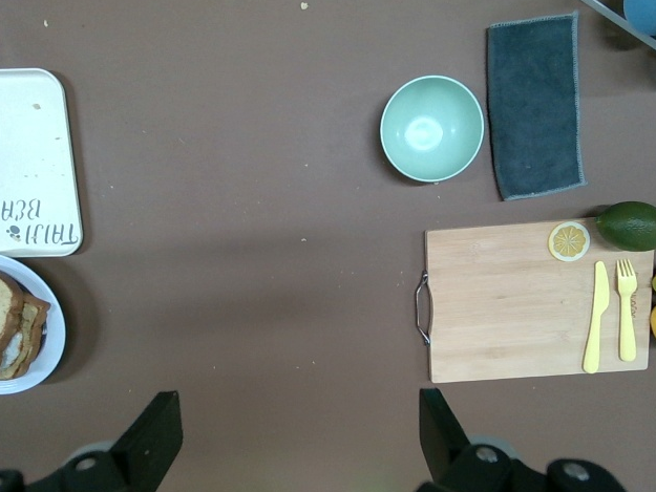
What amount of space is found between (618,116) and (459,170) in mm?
255

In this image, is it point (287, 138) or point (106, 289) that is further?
point (106, 289)

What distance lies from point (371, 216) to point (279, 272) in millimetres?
159

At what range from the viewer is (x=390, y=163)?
582mm

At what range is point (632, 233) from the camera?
52.4cm

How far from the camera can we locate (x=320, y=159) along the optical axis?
582mm

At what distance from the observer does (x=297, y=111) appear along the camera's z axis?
1.877ft

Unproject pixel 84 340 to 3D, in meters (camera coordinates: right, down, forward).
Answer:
(-0.384, 0.149, 0.634)

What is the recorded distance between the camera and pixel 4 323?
0.557 meters

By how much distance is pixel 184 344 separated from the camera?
2.070ft

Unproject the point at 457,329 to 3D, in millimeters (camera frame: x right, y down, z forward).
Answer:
(195, 127, 611)

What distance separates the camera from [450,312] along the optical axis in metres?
0.607

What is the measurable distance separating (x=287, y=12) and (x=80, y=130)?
1.115ft

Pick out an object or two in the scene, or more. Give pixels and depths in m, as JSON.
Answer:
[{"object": "plate", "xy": [55, 346], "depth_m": 0.605}]

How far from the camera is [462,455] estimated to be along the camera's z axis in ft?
0.348

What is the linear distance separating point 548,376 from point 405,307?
0.809 ft

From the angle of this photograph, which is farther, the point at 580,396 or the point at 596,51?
the point at 580,396

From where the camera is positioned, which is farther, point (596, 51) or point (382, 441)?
point (382, 441)
